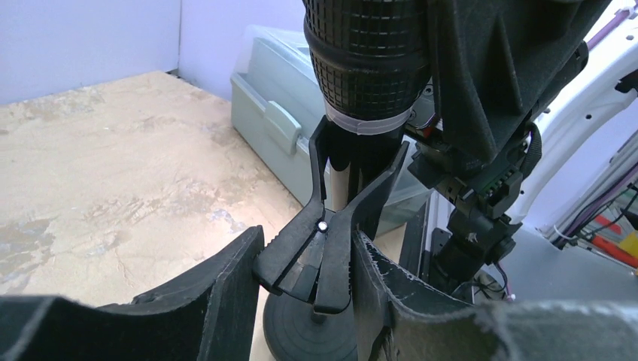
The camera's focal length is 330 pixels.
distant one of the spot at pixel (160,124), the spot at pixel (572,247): the spot at pixel (572,247)
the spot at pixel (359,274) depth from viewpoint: 11.0 cm
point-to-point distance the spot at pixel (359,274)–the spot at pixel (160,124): 63.5 cm
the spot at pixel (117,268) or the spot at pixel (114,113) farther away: the spot at pixel (114,113)
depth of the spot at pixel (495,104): 12.4 cm
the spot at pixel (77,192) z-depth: 44.1 cm
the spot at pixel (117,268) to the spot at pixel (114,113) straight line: 36.7 cm
